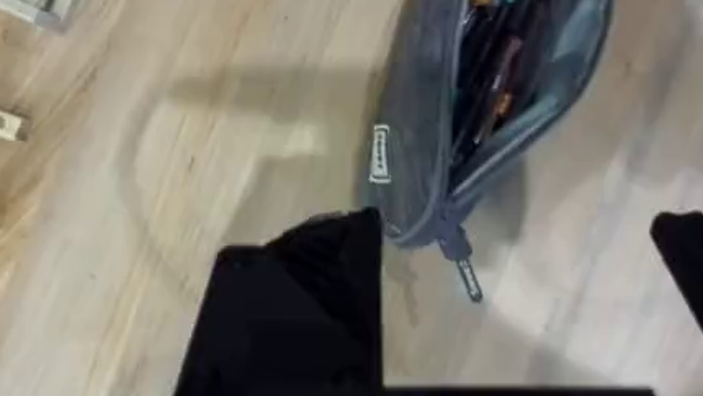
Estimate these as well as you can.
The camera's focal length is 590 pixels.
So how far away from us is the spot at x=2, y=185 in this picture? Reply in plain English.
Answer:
The range from the camera to the spot at x=2, y=185 is 41.5 cm.
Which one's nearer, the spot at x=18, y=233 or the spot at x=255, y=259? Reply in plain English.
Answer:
Between the spot at x=18, y=233 and the spot at x=255, y=259, the one closer to the camera is the spot at x=255, y=259.
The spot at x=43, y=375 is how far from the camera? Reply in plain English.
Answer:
The spot at x=43, y=375 has a depth from the camera of 42.5 cm.
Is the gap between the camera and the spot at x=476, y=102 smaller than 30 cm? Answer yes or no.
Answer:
No
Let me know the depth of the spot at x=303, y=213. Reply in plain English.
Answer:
The depth of the spot at x=303, y=213 is 42.6 cm.
